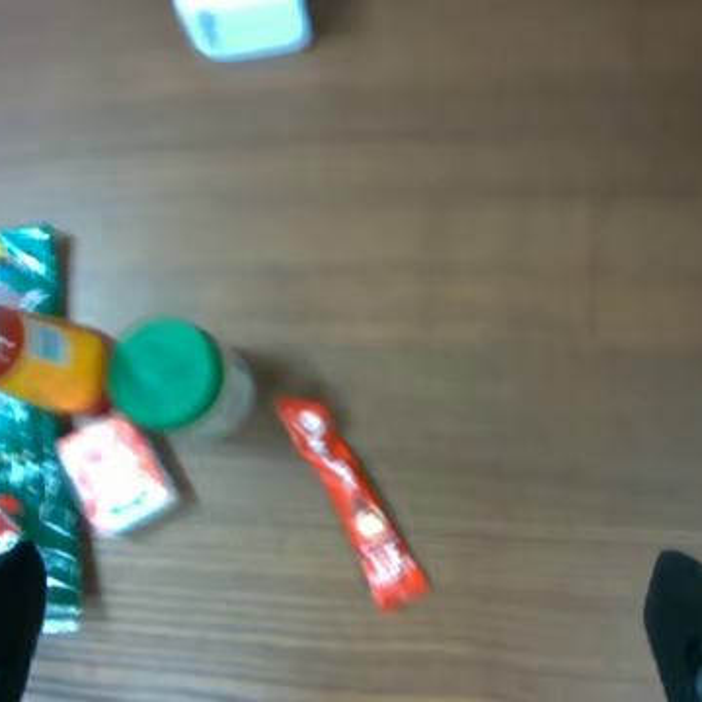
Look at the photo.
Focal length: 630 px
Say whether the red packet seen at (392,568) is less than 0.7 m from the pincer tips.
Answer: yes
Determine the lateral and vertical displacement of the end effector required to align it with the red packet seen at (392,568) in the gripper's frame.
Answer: right: 0.028 m; down: 0.218 m
